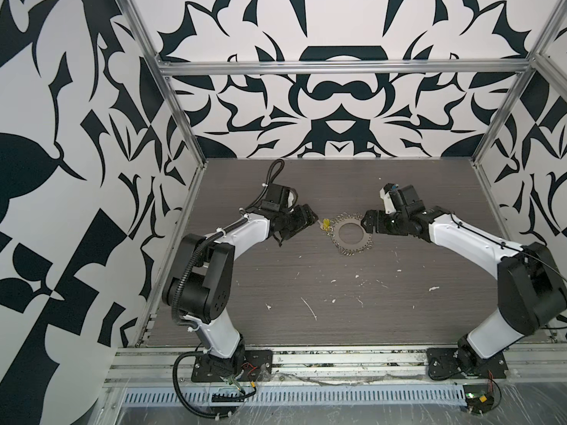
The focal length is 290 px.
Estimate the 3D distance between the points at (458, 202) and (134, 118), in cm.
113.2
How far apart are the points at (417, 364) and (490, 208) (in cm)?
65.5
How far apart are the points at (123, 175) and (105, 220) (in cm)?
13.2
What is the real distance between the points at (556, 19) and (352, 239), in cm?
87.7
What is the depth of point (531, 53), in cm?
92.3
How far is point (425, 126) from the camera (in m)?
1.160
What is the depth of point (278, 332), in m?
0.818
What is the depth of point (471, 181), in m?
1.205
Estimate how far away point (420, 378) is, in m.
0.735
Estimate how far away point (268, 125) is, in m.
1.141
